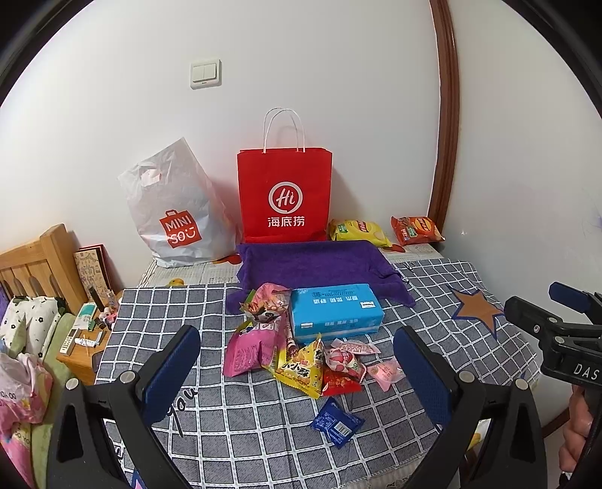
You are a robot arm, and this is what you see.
At what distance from the camera does the surface at (362, 250) appear? Tell me briefly.
Close to 613 mm.
At what distance from the camera does the surface at (218, 148) appear? Tell me briefly.
Close to 572 mm.
At what distance from the camera does the surface at (196, 131) appear? Tell me briefly.
Close to 533 mm.
